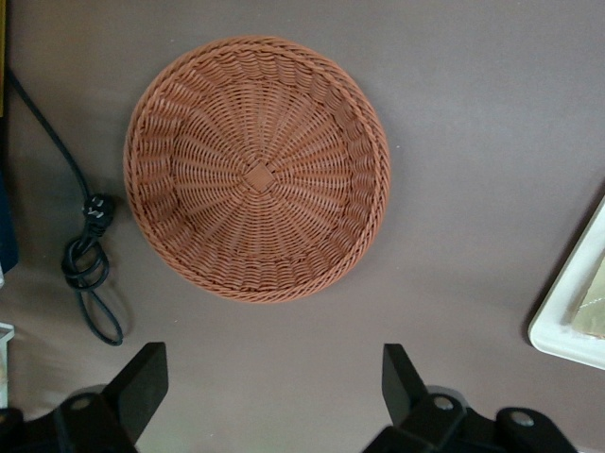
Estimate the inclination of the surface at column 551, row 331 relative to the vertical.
89 deg

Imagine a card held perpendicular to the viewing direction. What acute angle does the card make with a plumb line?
73 deg

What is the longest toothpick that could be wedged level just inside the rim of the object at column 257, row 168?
27 cm

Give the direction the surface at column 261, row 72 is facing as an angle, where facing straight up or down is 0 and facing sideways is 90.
55 deg

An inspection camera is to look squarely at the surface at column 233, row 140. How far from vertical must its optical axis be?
3 deg

